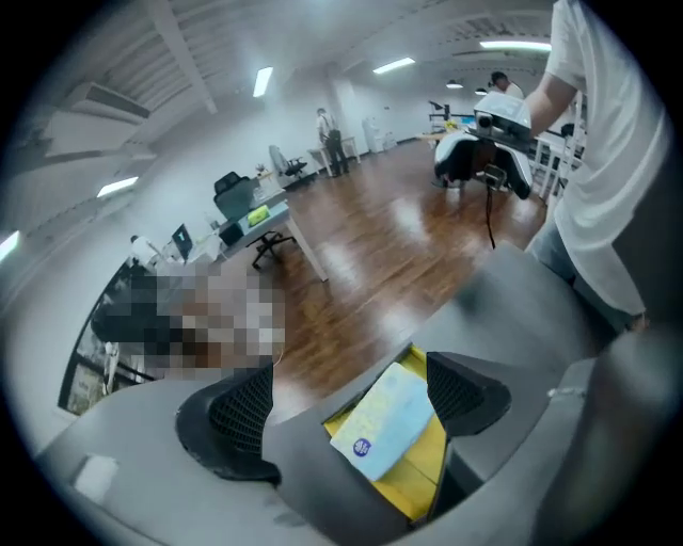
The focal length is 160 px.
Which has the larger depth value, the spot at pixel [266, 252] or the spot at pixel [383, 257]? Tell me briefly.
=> Farther: the spot at pixel [266, 252]
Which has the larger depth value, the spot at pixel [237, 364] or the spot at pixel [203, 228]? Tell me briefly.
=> Farther: the spot at pixel [203, 228]
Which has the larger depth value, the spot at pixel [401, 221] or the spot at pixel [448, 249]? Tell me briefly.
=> Farther: the spot at pixel [401, 221]
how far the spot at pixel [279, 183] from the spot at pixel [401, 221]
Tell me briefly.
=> Looks like 338 centimeters.
